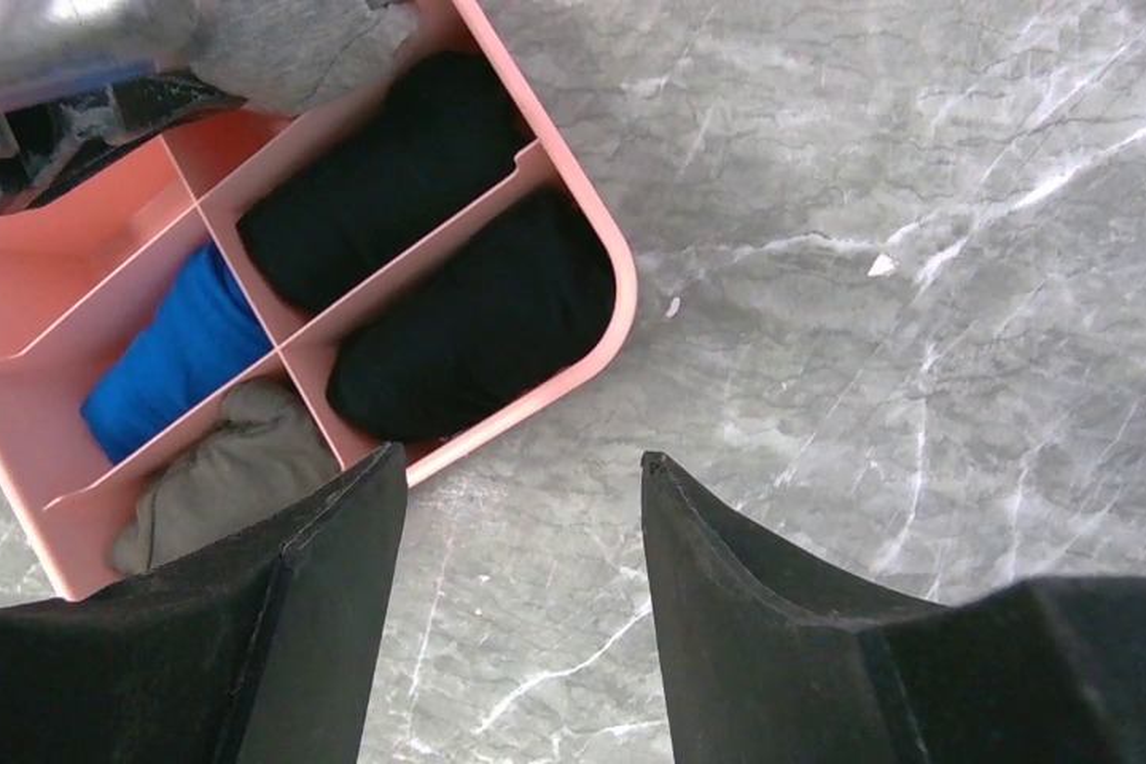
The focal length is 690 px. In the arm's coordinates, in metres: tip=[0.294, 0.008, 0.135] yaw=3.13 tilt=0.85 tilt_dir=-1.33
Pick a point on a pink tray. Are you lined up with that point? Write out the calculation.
Pink tray: at (34, 298)
Spot straight below the gripper: (622, 408)
Offset right in the picture ≈ -0.251 m
Offset up in the picture ≈ 0.044 m
Picture right, in the arm's axes = (cos(yaw), sin(yaw)) = (cos(3.13), sin(3.13)) = (-1.000, 0.012)
Picture up, in the arm's axes = (-sin(yaw), cos(yaw)) = (-0.012, -1.000)
Move = offset right × picture right + offset up × picture up = -0.251 × (-1.000, 0.012) + 0.044 × (-0.012, -1.000) = (0.250, -0.047) m
New position = tip + move = (0.294, 0.008) + (0.250, -0.047) = (0.544, -0.039) m
Distance to move = √(0.250² + (-0.047)²) = 0.254 m
Lined up (within 0.02 m)? 0.254 ≥ 0.02, so no
